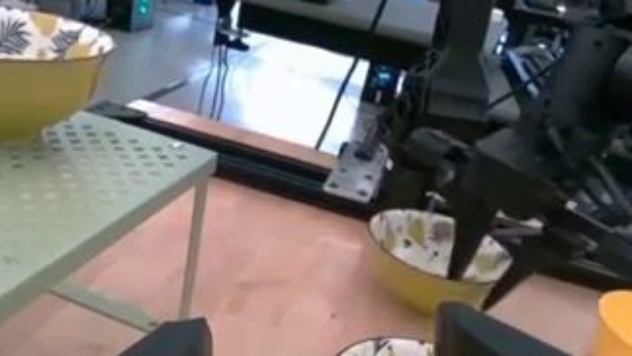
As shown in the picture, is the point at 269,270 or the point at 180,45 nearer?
the point at 269,270

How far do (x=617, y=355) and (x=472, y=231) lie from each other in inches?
5.57

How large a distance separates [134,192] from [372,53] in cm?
76.4

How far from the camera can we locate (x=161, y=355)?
0.272ft

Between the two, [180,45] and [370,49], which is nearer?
[370,49]

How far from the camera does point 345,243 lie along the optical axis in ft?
2.001

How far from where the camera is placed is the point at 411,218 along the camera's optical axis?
60.8 centimetres

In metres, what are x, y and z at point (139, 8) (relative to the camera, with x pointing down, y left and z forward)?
(-1.183, 1.241, 4.420)

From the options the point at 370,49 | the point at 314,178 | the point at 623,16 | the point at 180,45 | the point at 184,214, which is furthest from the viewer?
the point at 180,45

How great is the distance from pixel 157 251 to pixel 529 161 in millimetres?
294

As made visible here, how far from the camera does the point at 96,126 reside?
372mm

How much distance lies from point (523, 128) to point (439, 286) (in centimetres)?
14.7

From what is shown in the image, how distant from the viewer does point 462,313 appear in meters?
0.101

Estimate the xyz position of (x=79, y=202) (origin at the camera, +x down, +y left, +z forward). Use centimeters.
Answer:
(1.1, 10.9, 28.3)

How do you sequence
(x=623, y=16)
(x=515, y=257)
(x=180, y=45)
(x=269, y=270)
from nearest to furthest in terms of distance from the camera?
(x=623, y=16) < (x=515, y=257) < (x=269, y=270) < (x=180, y=45)

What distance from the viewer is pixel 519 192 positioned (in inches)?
15.57

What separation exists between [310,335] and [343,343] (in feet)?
0.081

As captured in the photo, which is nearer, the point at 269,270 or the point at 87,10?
the point at 269,270

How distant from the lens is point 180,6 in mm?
5138

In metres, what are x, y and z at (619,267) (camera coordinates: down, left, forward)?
(0.055, -0.185, 0.403)

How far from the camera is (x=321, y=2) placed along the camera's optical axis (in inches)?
41.84

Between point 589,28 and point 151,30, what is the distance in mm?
4373

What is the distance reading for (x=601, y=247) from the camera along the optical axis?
0.405 meters
